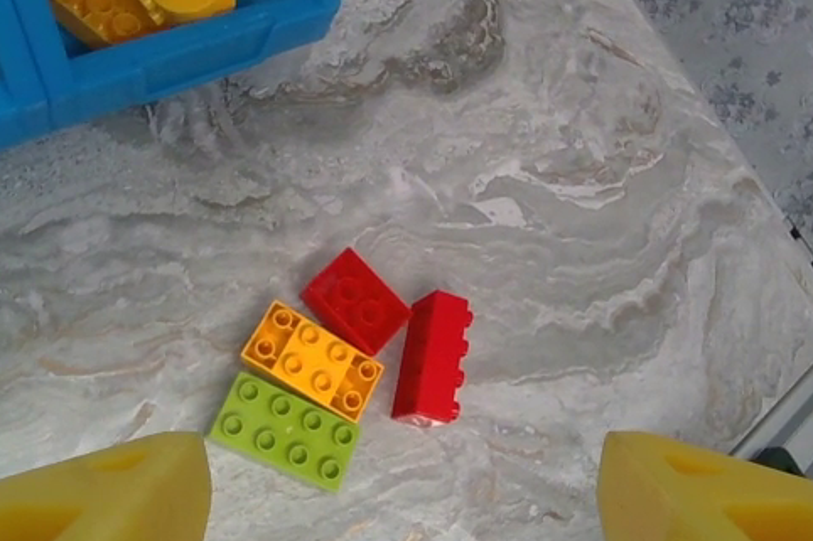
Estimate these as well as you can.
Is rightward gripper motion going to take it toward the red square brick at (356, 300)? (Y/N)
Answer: N
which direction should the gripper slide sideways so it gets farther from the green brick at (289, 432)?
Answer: right
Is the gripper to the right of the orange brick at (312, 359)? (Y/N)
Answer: Y
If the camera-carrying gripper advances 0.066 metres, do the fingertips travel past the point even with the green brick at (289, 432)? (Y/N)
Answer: N
